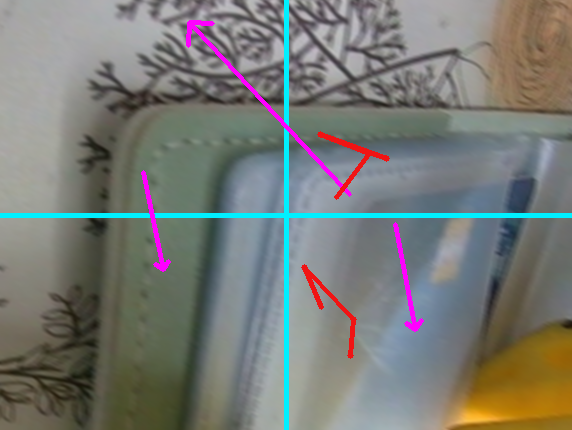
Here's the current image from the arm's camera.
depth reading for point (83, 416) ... 79 mm.
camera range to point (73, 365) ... 75 mm.
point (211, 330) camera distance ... 78 mm.
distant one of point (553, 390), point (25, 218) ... Point (553, 390).
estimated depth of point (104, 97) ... 68 mm.
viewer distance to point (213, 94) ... 78 mm.
